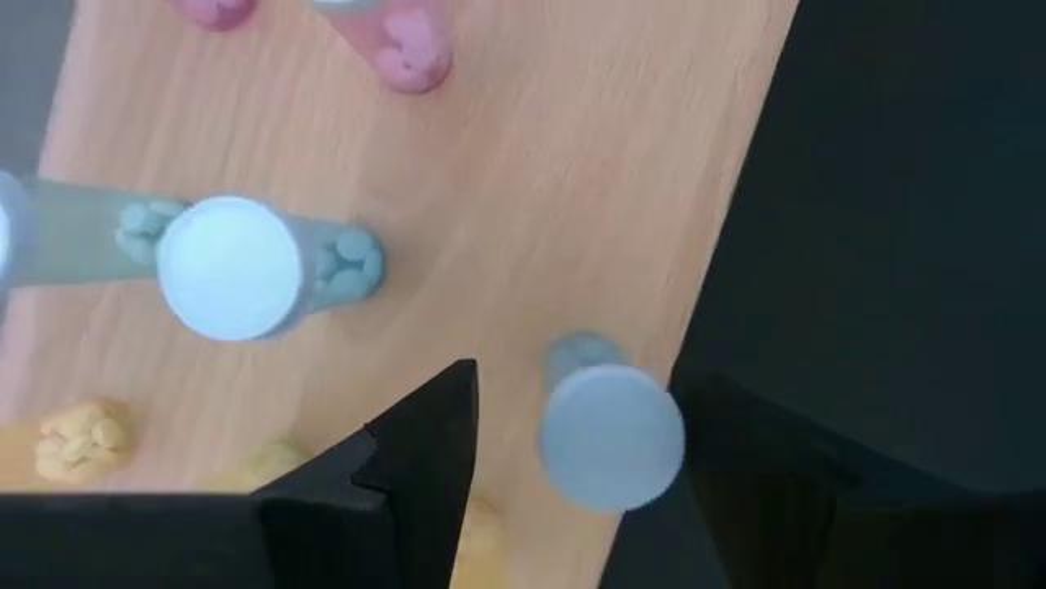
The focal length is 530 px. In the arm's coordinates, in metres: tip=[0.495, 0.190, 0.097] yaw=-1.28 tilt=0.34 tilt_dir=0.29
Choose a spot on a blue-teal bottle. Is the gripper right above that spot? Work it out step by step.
Blue-teal bottle: pixel (608, 429)
Spot straight below the gripper: (576, 392)
Offset right in the image ~ 0.003 m
Offset up in the image ~ -0.002 m
Image right, in the arm's axes = (cos(yaw), sin(yaw)) = (cos(-1.28), sin(-1.28)) = (0.287, -0.958)
Image up, in the arm's axes = (-sin(yaw), cos(yaw)) = (0.958, 0.287)
Move = offset right * image right + offset up * image up = 0.003 * (0.287, -0.958) + (-0.002) * (0.958, 0.287) = (-0.001, -0.003) m
Goal = tip + move = (0.495, 0.190) + (-0.001, -0.003) = (0.494, 0.187) m
Distance to move = sqrt((-0.001)**2 + (-0.003)**2) = 0.003 m
Lined up (within 0.02 m)? 0.003 < 0.02, so yes
